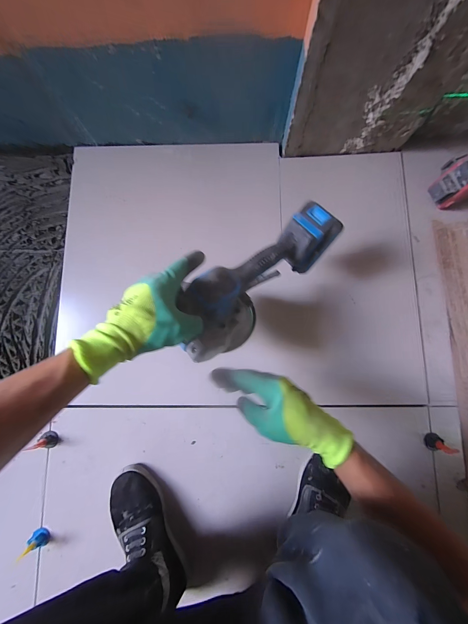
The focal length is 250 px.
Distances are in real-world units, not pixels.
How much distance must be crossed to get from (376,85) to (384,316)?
0.42 meters

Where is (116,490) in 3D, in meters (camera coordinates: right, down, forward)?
(-0.225, 0.342, 0.476)

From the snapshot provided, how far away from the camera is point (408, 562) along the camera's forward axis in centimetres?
15.9

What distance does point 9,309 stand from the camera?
0.57m

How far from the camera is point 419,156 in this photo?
579 millimetres

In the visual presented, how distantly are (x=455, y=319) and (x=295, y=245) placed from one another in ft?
1.36

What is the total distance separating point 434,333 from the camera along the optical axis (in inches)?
20.85

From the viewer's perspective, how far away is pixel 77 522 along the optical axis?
0.50m

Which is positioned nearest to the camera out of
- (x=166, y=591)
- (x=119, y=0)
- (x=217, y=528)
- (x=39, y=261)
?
(x=119, y=0)

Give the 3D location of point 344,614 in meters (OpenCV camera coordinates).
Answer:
(0.062, 0.170, 0.140)

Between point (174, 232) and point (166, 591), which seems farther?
point (174, 232)

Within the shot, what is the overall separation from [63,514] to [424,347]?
32.15 inches

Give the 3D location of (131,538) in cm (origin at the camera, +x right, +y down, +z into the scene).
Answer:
(-18.0, 39.7, 43.6)

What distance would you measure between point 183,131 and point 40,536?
0.89 meters

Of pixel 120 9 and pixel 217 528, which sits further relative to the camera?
pixel 217 528

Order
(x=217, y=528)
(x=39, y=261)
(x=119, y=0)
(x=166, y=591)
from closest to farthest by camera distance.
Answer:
(x=119, y=0)
(x=166, y=591)
(x=217, y=528)
(x=39, y=261)

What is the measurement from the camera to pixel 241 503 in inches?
19.79

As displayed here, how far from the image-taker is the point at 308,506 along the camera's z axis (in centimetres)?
43.8

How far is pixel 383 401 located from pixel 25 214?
928mm

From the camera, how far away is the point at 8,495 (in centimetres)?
57.9

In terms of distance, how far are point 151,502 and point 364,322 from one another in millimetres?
558

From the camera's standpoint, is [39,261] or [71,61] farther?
[39,261]

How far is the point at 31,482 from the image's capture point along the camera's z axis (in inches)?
24.23
